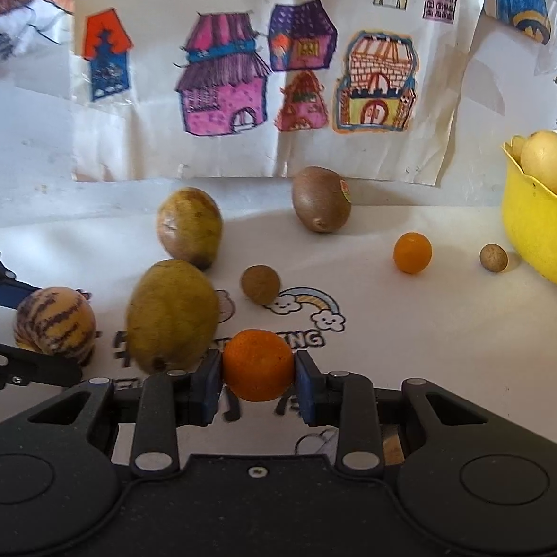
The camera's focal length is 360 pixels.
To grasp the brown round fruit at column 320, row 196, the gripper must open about 5.1 cm.
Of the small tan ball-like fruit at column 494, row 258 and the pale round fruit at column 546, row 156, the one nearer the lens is the pale round fruit.
